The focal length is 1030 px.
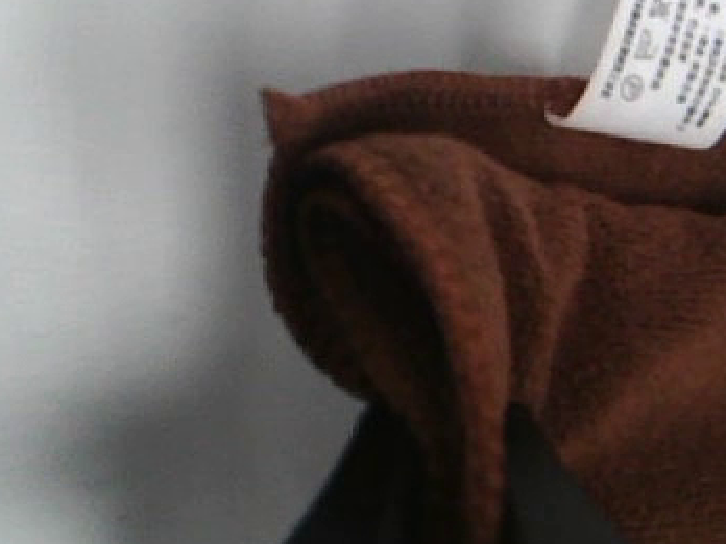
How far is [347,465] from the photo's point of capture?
10.2cm

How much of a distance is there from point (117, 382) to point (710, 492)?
0.289 feet

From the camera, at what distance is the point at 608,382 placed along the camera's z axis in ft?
0.463

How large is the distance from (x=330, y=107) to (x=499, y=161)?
26mm

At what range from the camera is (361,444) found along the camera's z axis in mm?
107

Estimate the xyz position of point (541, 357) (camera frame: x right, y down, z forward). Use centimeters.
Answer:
(2.3, 1.1, 13.5)

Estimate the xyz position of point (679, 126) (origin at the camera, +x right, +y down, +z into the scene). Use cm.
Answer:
(4.7, -2.2, 14.9)

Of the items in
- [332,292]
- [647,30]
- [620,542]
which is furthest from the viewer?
[647,30]

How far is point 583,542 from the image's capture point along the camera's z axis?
0.285 feet

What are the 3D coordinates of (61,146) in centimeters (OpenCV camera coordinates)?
(-4.3, -1.8, 15.2)

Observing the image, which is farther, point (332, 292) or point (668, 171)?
point (668, 171)

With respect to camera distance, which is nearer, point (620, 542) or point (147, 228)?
point (620, 542)

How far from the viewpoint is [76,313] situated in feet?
0.509

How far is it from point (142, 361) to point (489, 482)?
0.245ft

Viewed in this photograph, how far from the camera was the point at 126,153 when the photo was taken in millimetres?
154

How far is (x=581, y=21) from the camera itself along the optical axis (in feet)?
0.532

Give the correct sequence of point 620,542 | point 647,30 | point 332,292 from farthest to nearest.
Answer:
point 647,30
point 332,292
point 620,542

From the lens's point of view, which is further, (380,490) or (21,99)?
(21,99)

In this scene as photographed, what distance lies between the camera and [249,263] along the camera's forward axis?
6.23 inches

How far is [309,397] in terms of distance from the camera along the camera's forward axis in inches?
6.36

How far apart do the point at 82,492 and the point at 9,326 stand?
2.7cm

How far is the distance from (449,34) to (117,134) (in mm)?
52

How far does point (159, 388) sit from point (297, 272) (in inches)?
1.67
